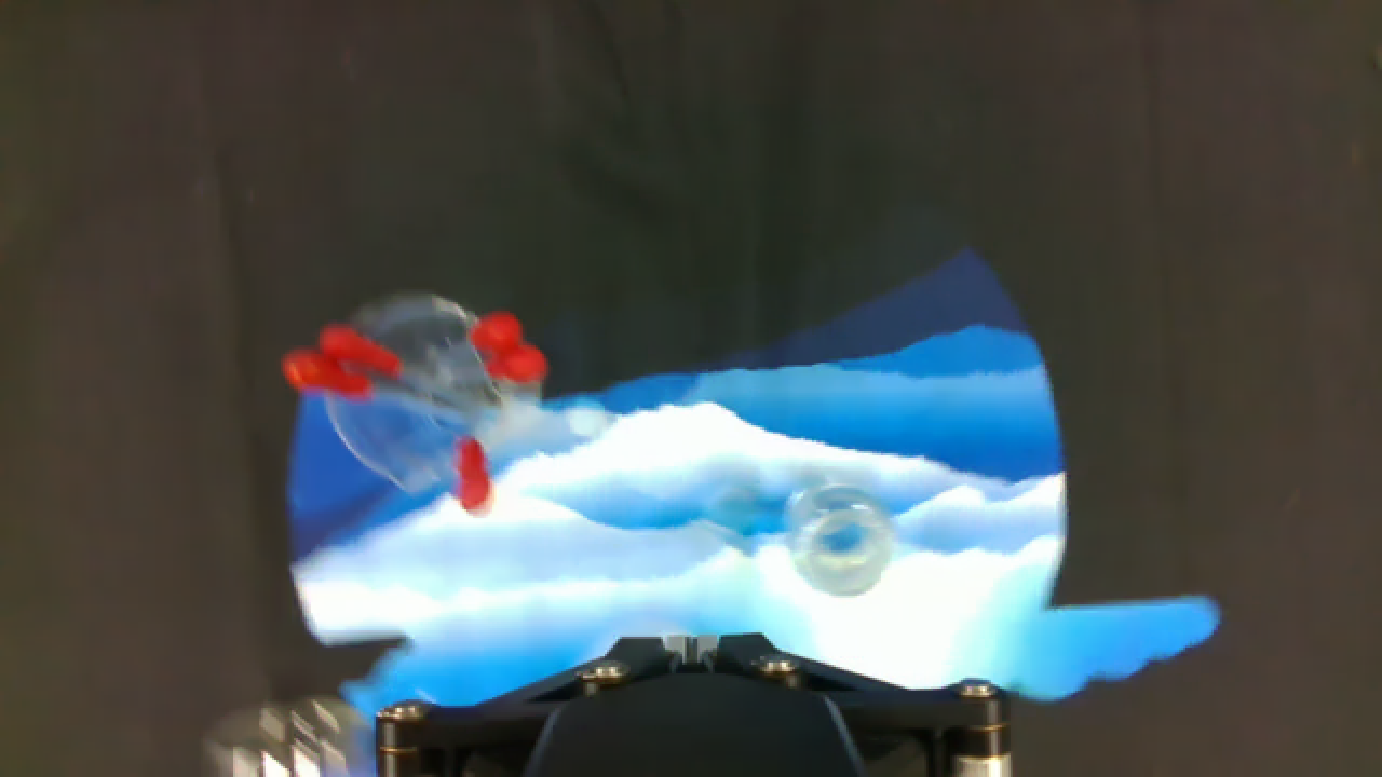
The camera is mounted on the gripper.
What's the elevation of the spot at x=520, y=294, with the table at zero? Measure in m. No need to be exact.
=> 0.00
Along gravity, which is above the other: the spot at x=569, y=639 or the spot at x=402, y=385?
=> spot at x=402, y=385
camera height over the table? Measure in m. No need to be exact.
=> 0.46
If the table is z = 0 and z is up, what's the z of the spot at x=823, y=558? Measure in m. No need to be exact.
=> 0.03
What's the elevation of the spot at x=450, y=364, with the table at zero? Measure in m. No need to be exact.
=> 0.06
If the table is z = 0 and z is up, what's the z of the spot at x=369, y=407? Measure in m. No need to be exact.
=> 0.08
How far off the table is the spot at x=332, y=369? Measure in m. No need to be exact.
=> 0.10
